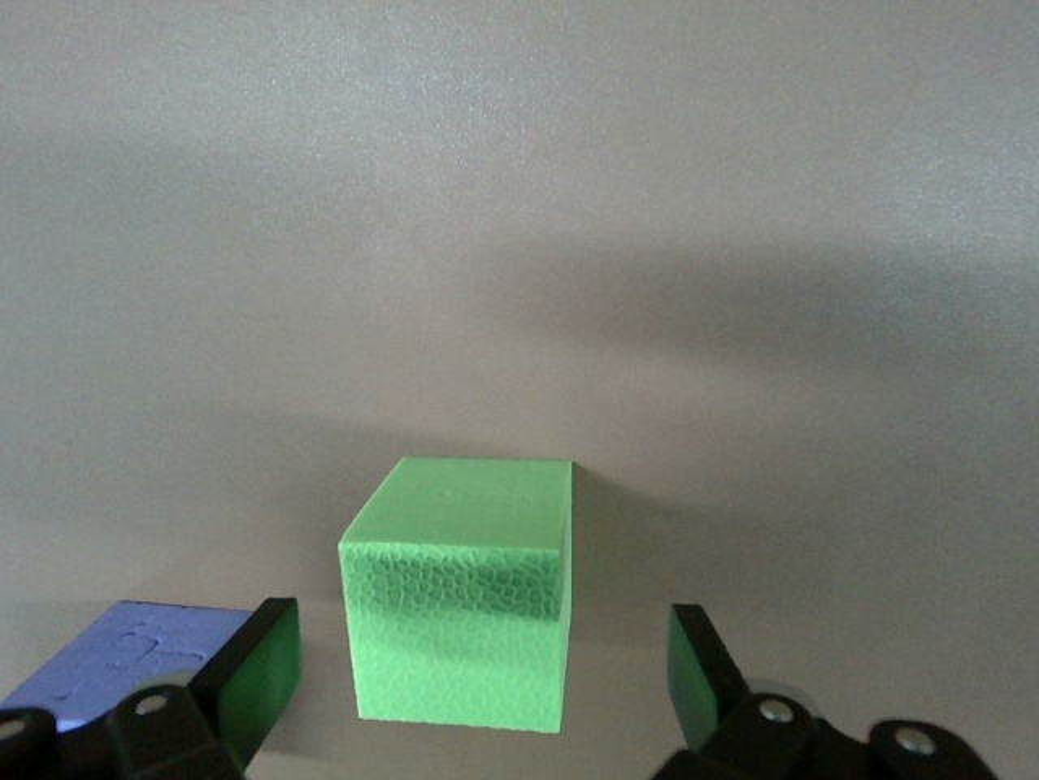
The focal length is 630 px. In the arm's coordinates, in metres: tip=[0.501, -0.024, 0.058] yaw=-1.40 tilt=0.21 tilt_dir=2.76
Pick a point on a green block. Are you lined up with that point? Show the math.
Green block: pixel (456, 551)
Where the gripper would land: (487, 625)
Error right in the image ≈ -0.007 m
Error up in the image ≈ 0.022 m
Image right, in the arm's axes = (cos(yaw), sin(yaw)) = (cos(-1.40), sin(-1.40)) = (0.170, -0.985)
Image up, in the arm's axes = (-sin(yaw), cos(yaw)) = (0.985, 0.170)
Move = error right × image right + error up × image up = -0.007 × (0.170, -0.985) + 0.022 × (0.985, 0.170) = (0.020, 0.011) m
Goal = tip + move = (0.501, -0.024) + (0.020, 0.011) = (0.521, -0.013) m
Length of the move = √(0.020² + 0.011²) = 0.023 m
Lined up (within 0.02 m)? 0.023 ≥ 0.02, so no
